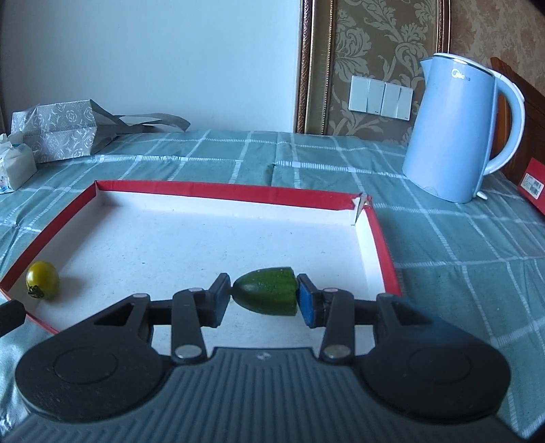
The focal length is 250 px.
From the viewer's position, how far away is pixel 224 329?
162 millimetres

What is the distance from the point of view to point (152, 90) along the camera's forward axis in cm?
59.1

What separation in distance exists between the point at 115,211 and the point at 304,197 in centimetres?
21.4

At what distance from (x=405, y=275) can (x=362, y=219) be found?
7.0 cm

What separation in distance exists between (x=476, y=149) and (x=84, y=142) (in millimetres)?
699

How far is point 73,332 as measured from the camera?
52mm

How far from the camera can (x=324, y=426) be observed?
0.034m

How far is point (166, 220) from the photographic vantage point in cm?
25.2

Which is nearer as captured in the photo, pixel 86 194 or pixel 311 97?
pixel 86 194

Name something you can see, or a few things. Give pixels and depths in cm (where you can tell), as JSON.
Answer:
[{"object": "tomato", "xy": [43, 284]}, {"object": "box floor", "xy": [218, 244], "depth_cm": 22.7}, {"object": "blue kettle", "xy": [460, 136], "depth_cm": 28.5}]

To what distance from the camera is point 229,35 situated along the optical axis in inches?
19.83

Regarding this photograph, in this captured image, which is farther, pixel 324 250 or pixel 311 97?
pixel 311 97

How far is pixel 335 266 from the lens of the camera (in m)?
0.209

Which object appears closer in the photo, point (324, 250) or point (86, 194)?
point (324, 250)

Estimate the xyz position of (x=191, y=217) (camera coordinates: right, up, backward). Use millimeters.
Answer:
(-74, -1, -257)

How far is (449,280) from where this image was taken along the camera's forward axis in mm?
195

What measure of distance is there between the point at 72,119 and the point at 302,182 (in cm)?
47.1

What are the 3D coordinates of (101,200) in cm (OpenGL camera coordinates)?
(-20.1, 2.0, -27.1)
